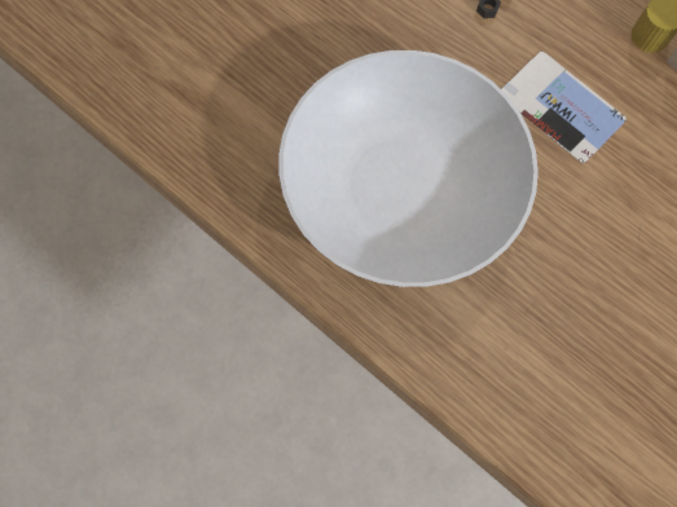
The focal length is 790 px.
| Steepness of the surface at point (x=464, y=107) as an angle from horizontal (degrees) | 44 |
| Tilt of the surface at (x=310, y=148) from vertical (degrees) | 46 |
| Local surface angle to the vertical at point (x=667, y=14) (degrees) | 90 |
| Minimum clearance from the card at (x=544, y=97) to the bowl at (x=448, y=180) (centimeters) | 4 |
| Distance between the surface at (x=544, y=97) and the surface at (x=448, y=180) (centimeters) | 11 |
